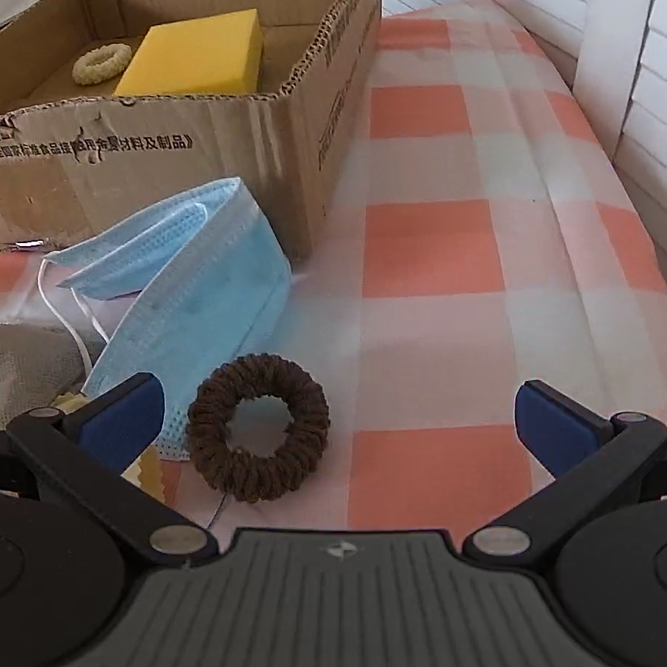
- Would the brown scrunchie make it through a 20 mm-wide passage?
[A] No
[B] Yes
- A
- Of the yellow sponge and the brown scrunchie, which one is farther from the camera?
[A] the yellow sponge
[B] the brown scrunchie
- A
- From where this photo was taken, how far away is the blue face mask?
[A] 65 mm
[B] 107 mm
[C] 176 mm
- C
